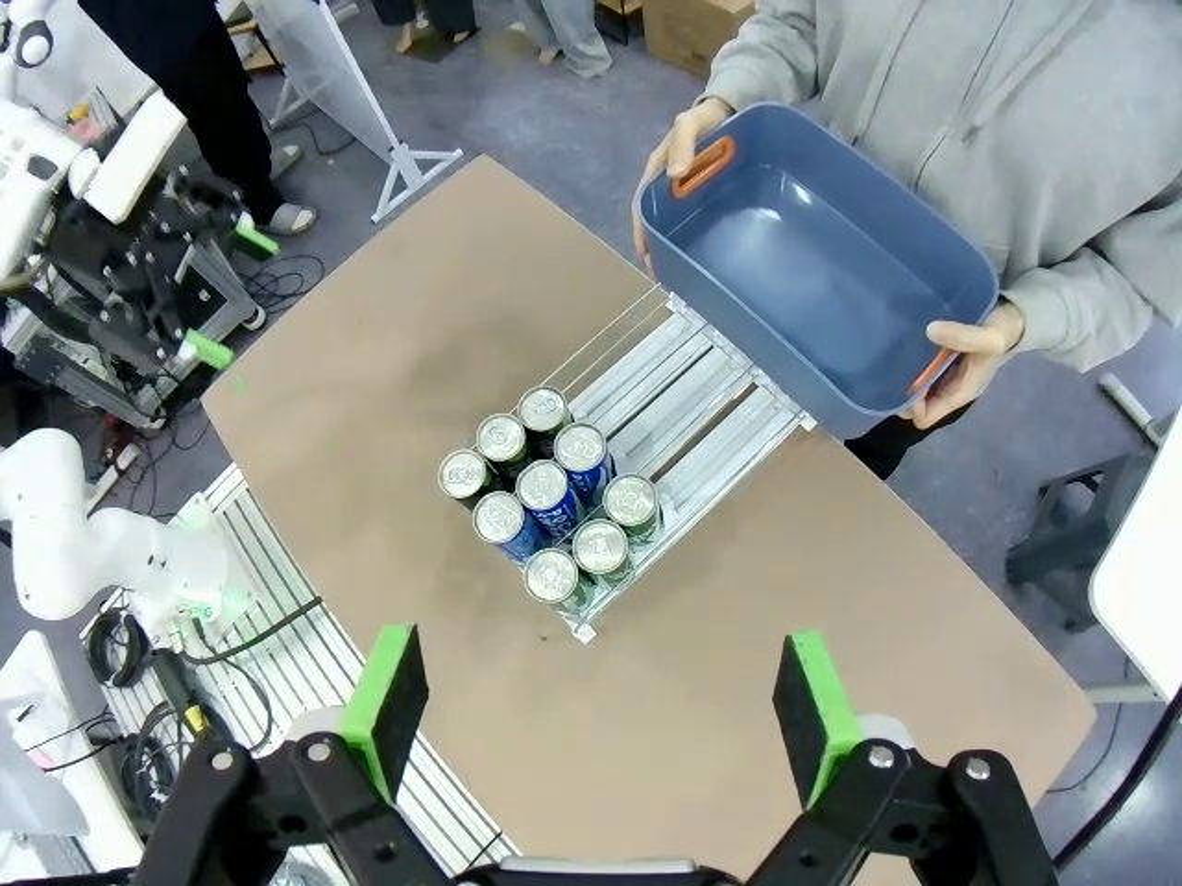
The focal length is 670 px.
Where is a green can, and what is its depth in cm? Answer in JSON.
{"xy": [630, 499], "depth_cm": 62.7}
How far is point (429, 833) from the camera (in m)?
0.802
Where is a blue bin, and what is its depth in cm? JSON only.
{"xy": [785, 239], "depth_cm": 62.2}
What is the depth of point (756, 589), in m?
0.720
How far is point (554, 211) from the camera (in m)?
0.922
